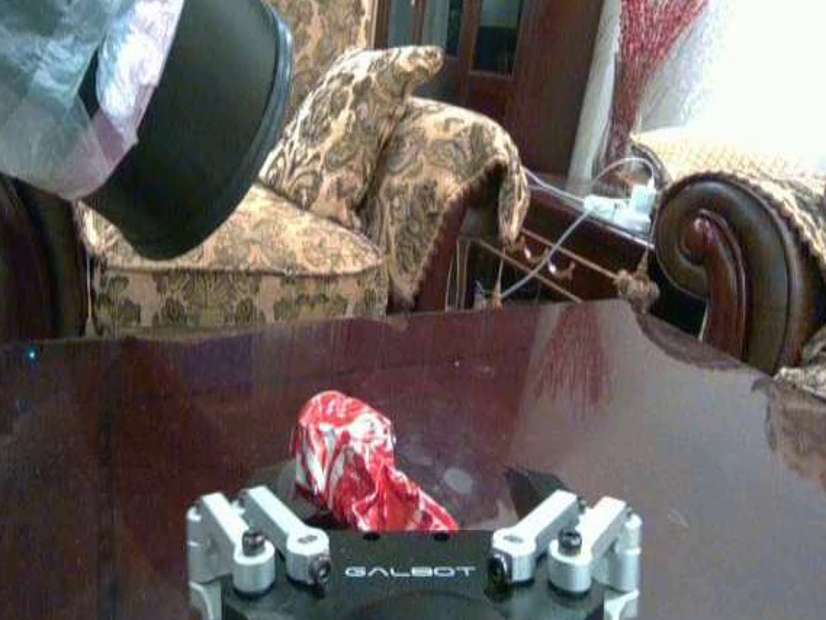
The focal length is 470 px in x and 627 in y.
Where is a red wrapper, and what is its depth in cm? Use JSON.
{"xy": [354, 468], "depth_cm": 22.6}
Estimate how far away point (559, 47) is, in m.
2.110
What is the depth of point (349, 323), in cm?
48.6
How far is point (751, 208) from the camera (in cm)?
92.7
